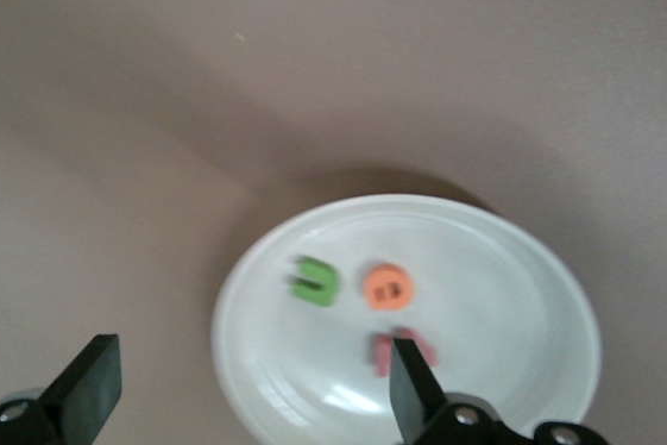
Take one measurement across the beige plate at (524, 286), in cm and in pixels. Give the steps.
Actual size ≈ 19.5 cm
Edges: (213, 357), (582, 292)
Size in the image = √((582 - 213)² + (357 - 292)²) = 375 px
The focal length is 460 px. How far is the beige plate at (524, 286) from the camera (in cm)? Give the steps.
Distance = focal length × actual size / size in the image = 460 × 19.5 / 375 = 23.9 cm
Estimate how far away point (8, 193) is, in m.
0.280
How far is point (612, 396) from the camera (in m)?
0.258
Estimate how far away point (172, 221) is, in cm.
26.8
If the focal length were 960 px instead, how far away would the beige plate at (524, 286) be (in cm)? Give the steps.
Distance = focal length × actual size / size in the image = 960 × 19.5 / 375 = 49.9 cm
